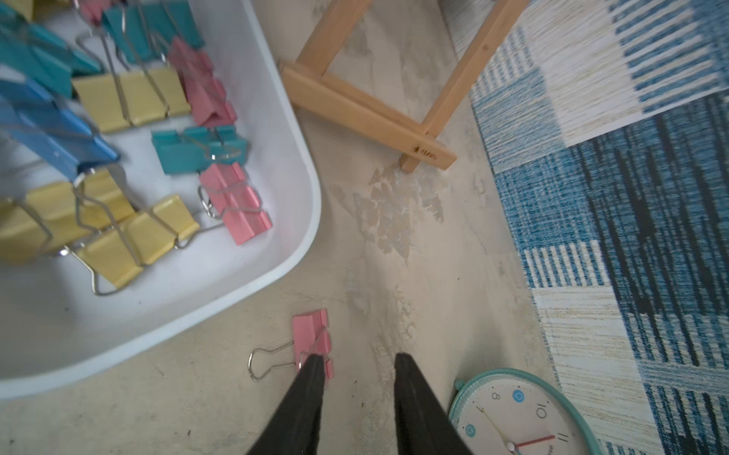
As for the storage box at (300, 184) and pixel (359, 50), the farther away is pixel (359, 50).
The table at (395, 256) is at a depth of 281 millimetres.
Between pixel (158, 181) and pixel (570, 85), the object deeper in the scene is pixel (570, 85).
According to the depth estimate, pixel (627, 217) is 371 millimetres from the camera.
